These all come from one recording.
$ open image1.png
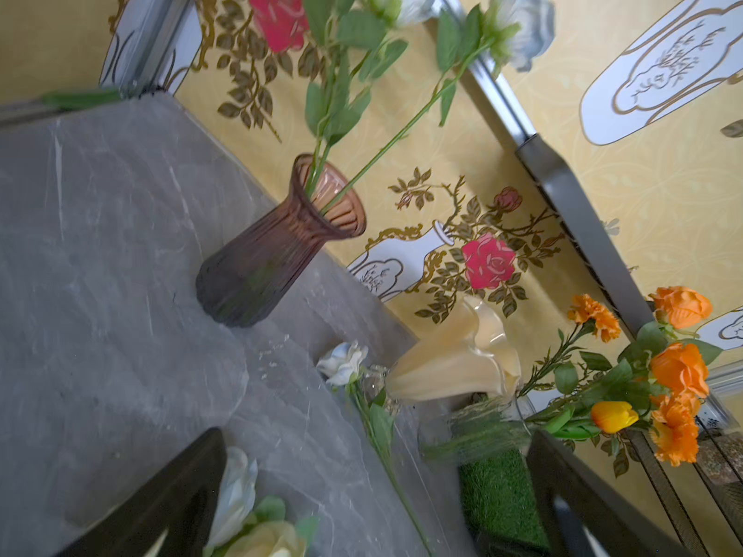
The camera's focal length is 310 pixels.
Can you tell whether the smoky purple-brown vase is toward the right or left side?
left
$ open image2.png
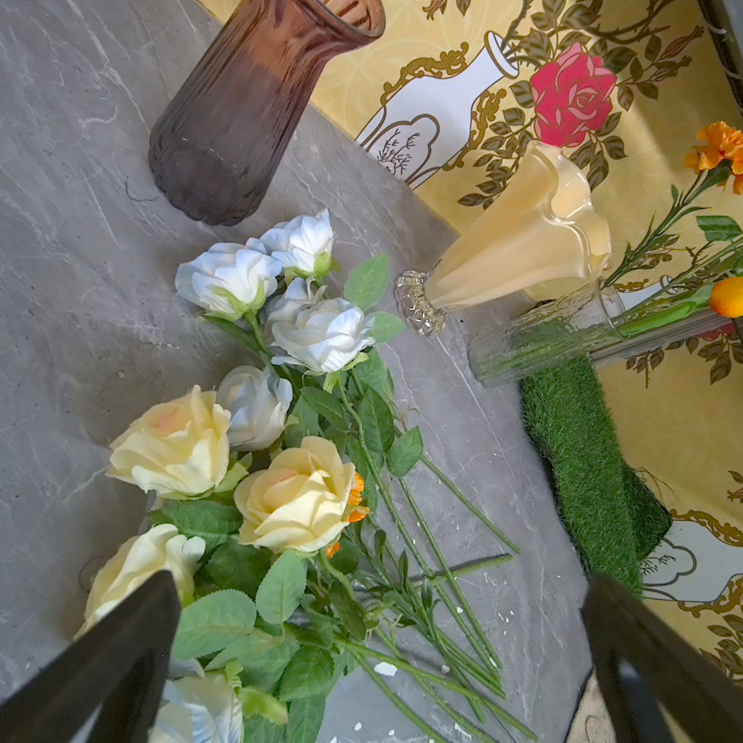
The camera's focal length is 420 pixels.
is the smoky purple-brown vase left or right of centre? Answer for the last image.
left
